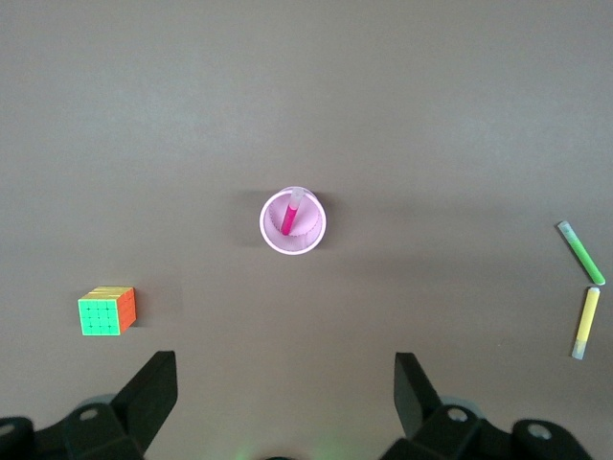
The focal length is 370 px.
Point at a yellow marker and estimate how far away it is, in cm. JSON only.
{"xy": [592, 292], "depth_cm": 63.3}
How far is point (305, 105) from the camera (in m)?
0.568
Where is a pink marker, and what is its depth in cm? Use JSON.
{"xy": [297, 192], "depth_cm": 48.9}
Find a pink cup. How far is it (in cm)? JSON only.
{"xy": [307, 230], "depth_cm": 59.8}
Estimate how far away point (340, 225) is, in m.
0.607
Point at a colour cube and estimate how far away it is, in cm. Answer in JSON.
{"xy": [107, 310], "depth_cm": 57.3}
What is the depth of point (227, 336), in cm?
64.6
